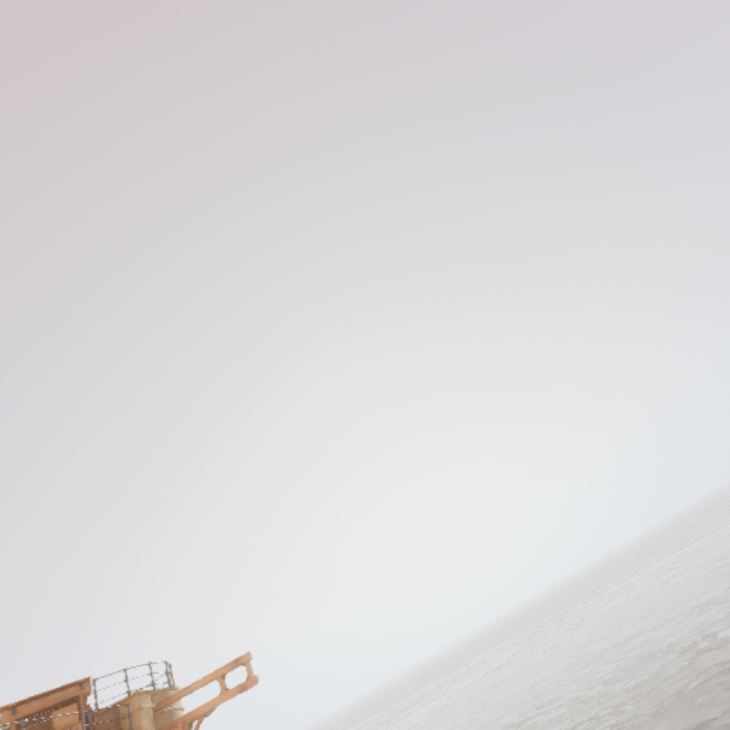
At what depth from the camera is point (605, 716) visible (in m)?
22.1

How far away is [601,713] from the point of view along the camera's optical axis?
22.9 meters

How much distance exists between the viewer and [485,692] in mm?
51007

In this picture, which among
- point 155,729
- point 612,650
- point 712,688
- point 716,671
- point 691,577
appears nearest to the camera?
point 155,729

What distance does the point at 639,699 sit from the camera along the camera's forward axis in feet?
71.5

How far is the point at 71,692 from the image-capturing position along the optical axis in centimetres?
1362

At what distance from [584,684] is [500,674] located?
35.4 metres

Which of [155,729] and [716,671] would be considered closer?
[155,729]

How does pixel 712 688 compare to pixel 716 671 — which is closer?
pixel 712 688

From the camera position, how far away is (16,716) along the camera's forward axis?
41.5ft

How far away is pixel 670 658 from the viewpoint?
2528cm

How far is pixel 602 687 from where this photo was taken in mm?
27327

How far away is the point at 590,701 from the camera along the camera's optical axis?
25995 mm

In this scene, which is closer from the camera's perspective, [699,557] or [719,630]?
[719,630]

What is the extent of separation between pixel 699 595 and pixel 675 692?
74.3ft

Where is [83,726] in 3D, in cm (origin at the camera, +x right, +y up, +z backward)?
(-770, -995, -1198)

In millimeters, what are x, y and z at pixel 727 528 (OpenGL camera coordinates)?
(63540, -28867, -77310)

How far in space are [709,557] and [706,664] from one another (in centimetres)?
4424

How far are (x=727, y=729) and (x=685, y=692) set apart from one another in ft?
18.9

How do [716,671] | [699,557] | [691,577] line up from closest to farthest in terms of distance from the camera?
1. [716,671]
2. [691,577]
3. [699,557]

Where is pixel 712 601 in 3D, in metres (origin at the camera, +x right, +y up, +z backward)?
(26.05, -17.84, -32.89)

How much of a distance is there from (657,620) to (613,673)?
11.3 m

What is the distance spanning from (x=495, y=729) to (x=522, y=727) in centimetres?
471
